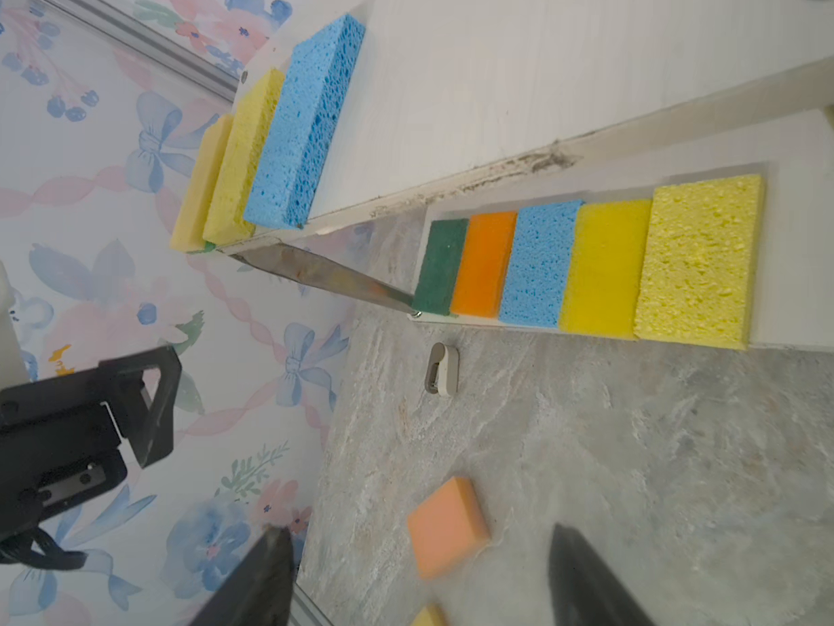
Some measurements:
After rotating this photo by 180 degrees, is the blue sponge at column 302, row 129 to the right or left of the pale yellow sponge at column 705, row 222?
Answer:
right
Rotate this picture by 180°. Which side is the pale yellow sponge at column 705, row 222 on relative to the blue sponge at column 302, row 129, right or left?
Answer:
left
